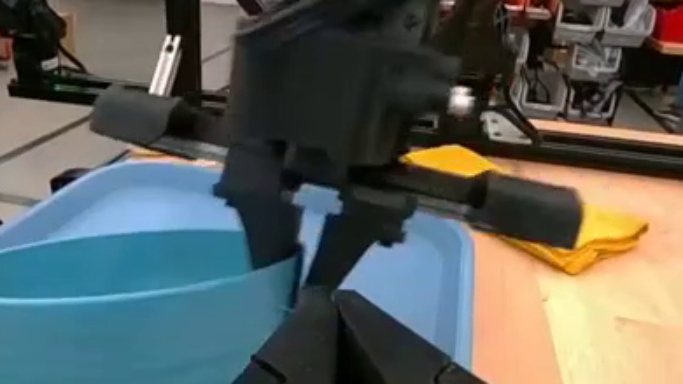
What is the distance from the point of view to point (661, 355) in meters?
0.38

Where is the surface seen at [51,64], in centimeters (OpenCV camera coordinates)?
(-39.6, -17.5, 73.7)

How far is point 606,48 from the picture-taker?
2085 millimetres

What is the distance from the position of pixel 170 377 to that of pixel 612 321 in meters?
0.34

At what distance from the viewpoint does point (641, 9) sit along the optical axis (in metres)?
2.01

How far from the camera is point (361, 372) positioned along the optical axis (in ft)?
0.25

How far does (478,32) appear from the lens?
634 millimetres

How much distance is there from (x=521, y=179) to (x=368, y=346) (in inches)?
5.13

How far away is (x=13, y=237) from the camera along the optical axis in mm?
384

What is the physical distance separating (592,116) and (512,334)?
200.7 cm

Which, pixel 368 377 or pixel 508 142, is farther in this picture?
pixel 508 142

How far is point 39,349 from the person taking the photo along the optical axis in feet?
0.49

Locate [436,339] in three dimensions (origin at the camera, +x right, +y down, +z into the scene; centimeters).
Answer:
(5.9, 9.3, 36.3)

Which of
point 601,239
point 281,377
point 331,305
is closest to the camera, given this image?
point 281,377

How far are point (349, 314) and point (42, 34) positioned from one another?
0.77 metres

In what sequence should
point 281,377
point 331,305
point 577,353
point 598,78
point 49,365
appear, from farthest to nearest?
point 598,78 > point 577,353 > point 49,365 > point 331,305 > point 281,377

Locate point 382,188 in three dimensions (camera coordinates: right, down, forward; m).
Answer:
(0.014, -0.001, 0.203)

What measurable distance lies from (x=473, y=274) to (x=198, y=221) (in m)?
0.23

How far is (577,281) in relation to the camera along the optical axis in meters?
0.45

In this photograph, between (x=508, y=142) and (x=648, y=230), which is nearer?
(x=648, y=230)

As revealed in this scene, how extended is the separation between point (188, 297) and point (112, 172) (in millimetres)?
375

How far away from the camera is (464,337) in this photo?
0.34 metres

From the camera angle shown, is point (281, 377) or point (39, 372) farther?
point (39, 372)
